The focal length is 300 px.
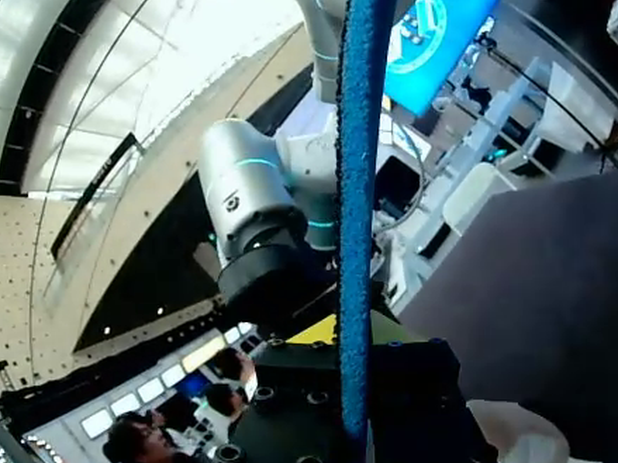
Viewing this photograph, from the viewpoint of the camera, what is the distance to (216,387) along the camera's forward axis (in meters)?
1.729

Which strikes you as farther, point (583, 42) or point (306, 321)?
point (583, 42)

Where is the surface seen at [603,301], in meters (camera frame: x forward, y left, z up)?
(0.179, -0.281, -0.083)

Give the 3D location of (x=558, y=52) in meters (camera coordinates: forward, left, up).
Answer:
(0.977, -1.342, 0.967)

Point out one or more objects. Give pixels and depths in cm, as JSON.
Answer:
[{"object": "insole", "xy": [361, 135], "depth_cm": 5.2}]

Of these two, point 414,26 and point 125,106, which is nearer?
point 414,26

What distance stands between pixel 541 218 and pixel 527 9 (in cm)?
139.2

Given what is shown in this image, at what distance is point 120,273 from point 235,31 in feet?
19.030

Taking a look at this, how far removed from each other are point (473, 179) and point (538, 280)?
129.4 cm

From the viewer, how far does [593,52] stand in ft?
2.600

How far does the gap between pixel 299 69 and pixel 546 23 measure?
5.963 m

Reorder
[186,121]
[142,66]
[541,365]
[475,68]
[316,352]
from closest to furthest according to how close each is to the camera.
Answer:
[316,352]
[541,365]
[475,68]
[142,66]
[186,121]

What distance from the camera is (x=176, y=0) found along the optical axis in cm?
400.8

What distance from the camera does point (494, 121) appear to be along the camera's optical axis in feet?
5.421

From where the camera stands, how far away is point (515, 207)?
0.575 metres

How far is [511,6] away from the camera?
93.5cm

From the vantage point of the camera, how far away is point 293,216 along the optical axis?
29.0 cm

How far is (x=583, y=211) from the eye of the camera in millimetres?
293
